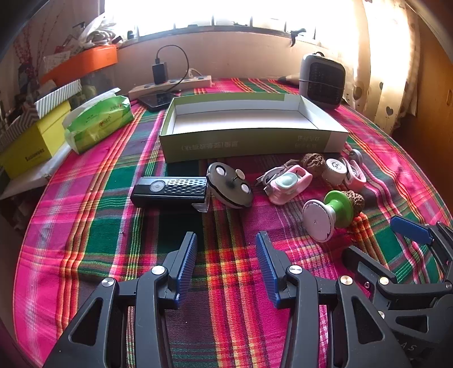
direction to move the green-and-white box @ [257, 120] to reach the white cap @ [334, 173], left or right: right
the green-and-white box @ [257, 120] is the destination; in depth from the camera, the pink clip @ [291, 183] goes farther
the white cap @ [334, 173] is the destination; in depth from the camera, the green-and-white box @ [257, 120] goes closer
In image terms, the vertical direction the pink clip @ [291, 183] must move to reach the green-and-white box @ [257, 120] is up.
